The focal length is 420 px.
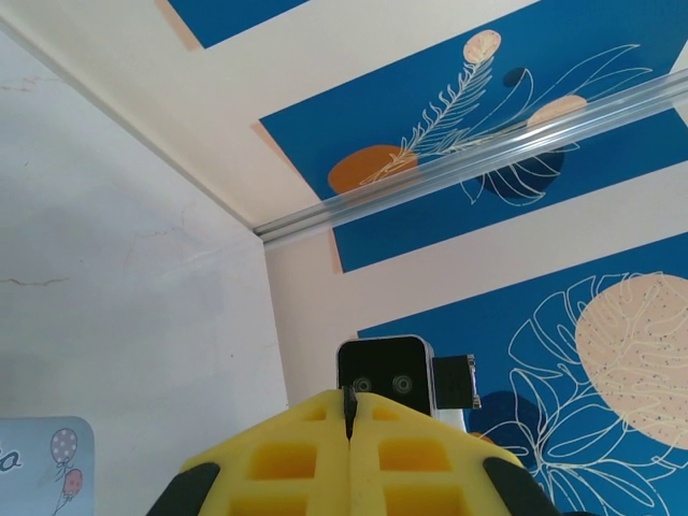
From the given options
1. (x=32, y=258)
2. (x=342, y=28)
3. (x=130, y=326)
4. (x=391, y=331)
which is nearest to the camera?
(x=32, y=258)

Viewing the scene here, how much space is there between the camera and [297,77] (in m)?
0.54

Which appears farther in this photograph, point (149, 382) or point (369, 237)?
point (369, 237)

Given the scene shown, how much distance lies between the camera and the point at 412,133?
0.69m

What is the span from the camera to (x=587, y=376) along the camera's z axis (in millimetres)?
606

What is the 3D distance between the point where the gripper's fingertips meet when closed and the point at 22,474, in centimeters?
19.5

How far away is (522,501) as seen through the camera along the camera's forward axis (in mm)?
54

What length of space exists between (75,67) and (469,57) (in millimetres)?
476

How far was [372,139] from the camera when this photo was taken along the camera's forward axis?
677 millimetres

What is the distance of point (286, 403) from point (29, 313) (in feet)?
1.43

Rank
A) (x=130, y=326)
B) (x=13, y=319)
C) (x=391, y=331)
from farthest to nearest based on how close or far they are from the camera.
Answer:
1. (x=391, y=331)
2. (x=130, y=326)
3. (x=13, y=319)

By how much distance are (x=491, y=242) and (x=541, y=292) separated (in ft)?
0.38

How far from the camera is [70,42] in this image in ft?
1.40

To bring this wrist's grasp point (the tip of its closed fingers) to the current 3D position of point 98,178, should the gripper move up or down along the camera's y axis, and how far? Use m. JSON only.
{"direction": "up", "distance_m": 0.114}

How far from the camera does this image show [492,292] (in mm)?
690

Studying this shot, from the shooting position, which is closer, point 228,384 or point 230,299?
point 228,384

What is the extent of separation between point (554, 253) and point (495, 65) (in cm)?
30.7

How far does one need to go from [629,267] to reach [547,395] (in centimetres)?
23.4

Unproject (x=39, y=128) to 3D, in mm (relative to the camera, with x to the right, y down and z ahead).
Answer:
(-271, -114, 371)

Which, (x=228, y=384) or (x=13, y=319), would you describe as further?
(x=228, y=384)

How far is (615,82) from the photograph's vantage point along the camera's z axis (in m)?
0.67

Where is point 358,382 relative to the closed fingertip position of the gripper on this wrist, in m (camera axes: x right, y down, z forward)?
(0.005, 0.022, 0.100)

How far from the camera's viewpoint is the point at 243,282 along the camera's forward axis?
0.67 meters

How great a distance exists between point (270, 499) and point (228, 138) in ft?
1.96

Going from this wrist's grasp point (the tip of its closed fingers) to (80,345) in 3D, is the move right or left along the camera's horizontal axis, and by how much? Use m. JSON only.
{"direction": "left", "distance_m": 0.215}

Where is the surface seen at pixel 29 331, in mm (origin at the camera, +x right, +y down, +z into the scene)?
(-227, 54, 302)

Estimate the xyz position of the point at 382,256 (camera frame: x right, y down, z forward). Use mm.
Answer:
(68, -2, 773)
